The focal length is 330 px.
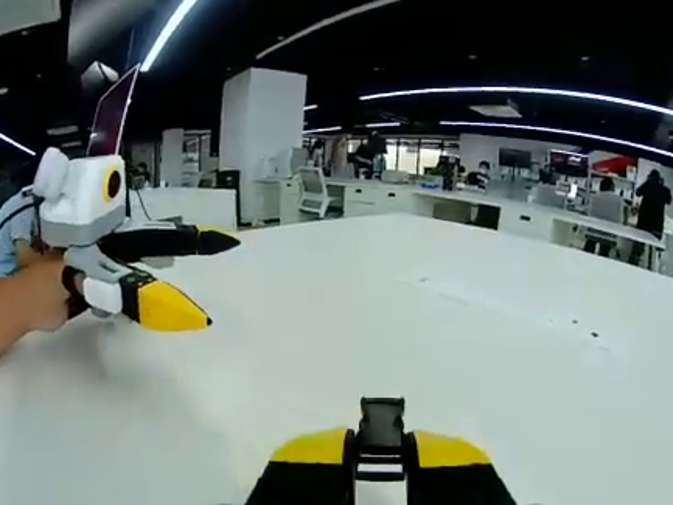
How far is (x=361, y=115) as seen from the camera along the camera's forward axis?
17.675ft

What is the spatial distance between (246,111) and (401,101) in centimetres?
260.4

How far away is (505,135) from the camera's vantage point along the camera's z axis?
4.79 m

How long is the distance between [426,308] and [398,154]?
214.28 inches

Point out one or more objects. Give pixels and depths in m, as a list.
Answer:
- white table [631,432]: 0.124 m
- black plastic buckle [383,424]: 0.106 m

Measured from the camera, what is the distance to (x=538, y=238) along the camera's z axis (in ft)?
6.45

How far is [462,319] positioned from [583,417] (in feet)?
0.54

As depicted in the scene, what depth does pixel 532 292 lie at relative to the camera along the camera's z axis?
376mm

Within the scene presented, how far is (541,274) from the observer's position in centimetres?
45.3

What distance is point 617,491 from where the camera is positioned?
0.09m

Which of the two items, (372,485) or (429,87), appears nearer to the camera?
(372,485)

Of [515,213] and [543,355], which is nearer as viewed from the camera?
[543,355]

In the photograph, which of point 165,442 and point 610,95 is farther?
point 610,95

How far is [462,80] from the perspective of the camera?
13.797 feet

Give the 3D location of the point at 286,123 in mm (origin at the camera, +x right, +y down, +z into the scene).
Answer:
(-782, -1942, 4622)

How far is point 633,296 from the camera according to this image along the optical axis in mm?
362

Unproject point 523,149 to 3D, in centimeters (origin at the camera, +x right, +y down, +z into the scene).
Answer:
(293.6, -176.8, 450.6)

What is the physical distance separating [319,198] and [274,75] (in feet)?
7.79
